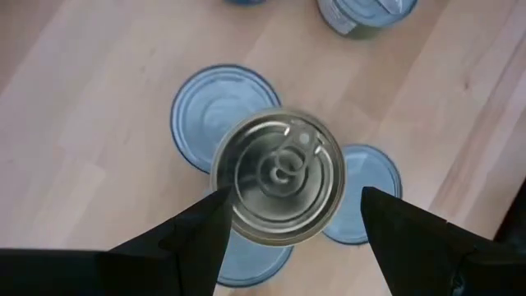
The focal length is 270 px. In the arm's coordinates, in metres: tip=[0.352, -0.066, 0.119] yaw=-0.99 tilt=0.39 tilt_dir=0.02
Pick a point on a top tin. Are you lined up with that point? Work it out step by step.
Top tin: at (279, 176)
Where the gripper would land: (262, 179)
Gap right in the image: about 0.011 m
Gap up in the image: about 0.002 m
Image right, in the arm's axes = (cos(yaw), sin(yaw)) = (cos(-0.99), sin(-0.99)) = (0.549, -0.836)
Image up, in the arm's axes = (-sin(yaw), cos(yaw)) = (0.836, 0.549)
Move = gap right * image right + gap up * image up = 0.011 * (0.549, -0.836) + 0.002 * (0.836, 0.549) = (0.008, -0.008) m
Goal = tip + move = (0.352, -0.066) + (0.008, -0.008) = (0.360, -0.074) m
Length of the move = sqrt(0.008^2 + (-0.008)^2) = 0.011 m
Lined up (within 0.02 m)? 0.011 < 0.02, so yes
